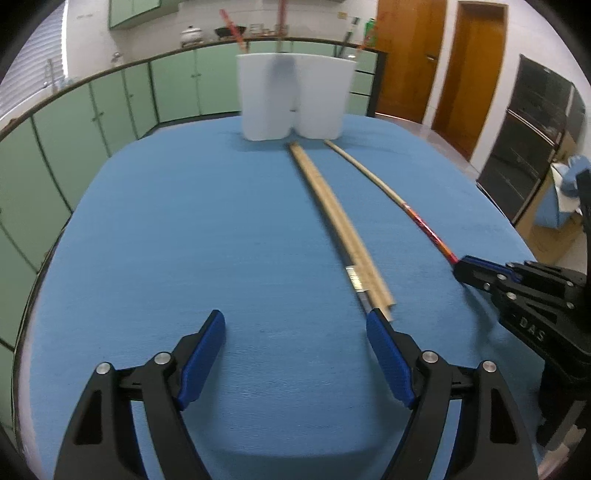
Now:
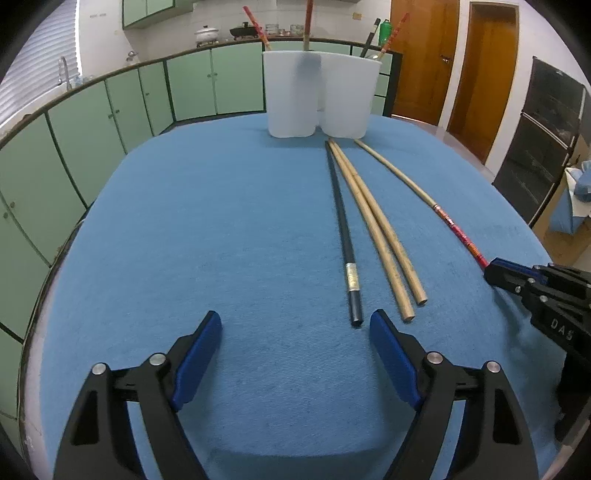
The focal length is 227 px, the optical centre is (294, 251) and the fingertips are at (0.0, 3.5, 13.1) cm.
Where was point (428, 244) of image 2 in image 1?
[397, 245]
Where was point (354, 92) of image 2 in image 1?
[328, 93]
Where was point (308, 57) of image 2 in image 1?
[282, 58]
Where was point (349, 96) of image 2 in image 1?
[323, 96]
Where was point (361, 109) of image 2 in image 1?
[335, 110]
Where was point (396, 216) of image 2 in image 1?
[364, 217]
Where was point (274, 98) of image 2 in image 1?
[249, 100]
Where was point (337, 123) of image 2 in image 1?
[311, 124]
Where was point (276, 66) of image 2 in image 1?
[250, 68]
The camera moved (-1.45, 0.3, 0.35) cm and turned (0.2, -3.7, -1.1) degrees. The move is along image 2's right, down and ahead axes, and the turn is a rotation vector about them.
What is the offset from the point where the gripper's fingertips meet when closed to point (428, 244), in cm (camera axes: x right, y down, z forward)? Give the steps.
Match in image 1: (397, 245)
Lens distortion: too large to triangulate
Estimated depth ≈ 16.5 cm
Right of the camera ≈ 11.1 cm
Down from the camera ≈ -0.5 cm
From the fingertips = (right, down, depth) − fingertips = (11.1, -0.5, 16.5) − (0.0, 3.5, 13.1) = (11.1, -4.0, 3.4) cm
Would the fingertips close on that exact spot? no
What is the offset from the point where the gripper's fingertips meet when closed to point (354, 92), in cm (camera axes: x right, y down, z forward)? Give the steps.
Match in image 1: (328, 93)
Lens distortion: too large to triangulate
Estimated depth ≈ 22.9 cm
Right of the camera ≈ 7.6 cm
Down from the camera ≈ -20.1 cm
From the fingertips = (right, down, depth) − fingertips = (7.6, -20.1, 22.9) − (0.0, 3.5, 13.1) = (7.6, -23.6, 9.8) cm
Would the fingertips close on that exact spot? no
